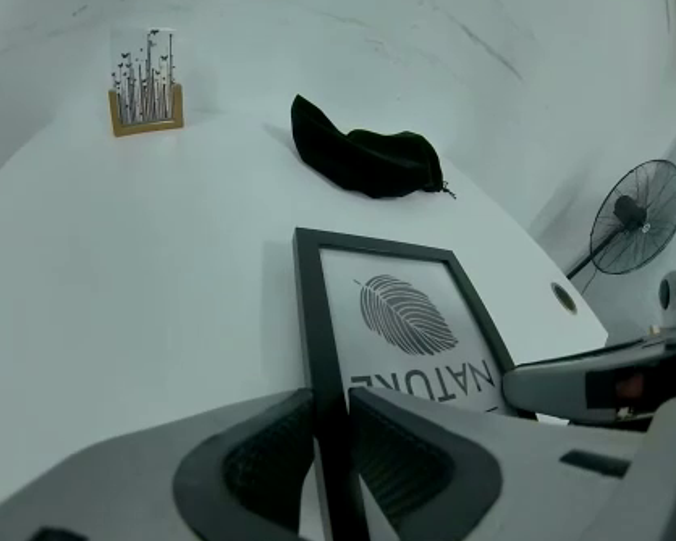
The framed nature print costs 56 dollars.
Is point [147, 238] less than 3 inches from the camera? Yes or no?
No
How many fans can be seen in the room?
One
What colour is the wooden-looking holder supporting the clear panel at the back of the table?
Golden brown
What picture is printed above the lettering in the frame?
A leaf with striped veins
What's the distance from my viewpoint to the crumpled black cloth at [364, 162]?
About 11.8 inches
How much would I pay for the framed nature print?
56 dollars
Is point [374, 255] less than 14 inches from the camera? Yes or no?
Yes
